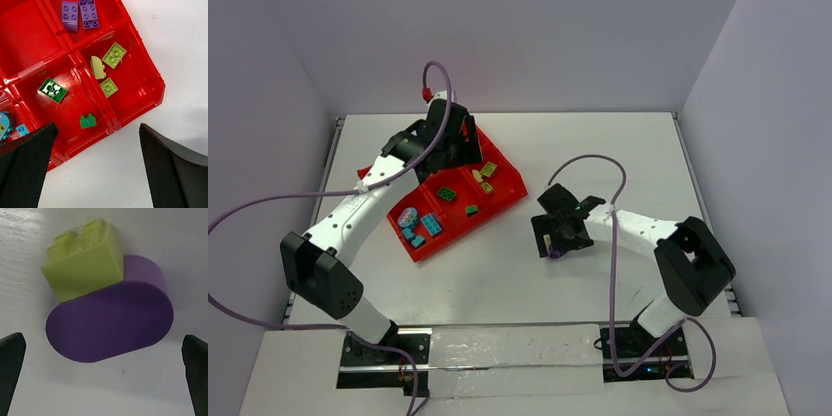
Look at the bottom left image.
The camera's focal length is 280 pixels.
| closer: the point at (x=189, y=227) or the point at (x=180, y=363) | The point at (x=189, y=227). |
| the point at (x=89, y=211) observed depth | 0.136 m. |
| distance from camera to the yellow-green brick at (x=82, y=266) | 0.119 m. |
| nearer item, the point at (x=70, y=381) vs the rounded purple brick at (x=110, y=318) | The rounded purple brick at (x=110, y=318). |
| the point at (x=118, y=385) depth (from camera) | 0.198 m. |
| d(the yellow-green brick at (x=82, y=266), the point at (x=118, y=385)) | 0.109 m. |
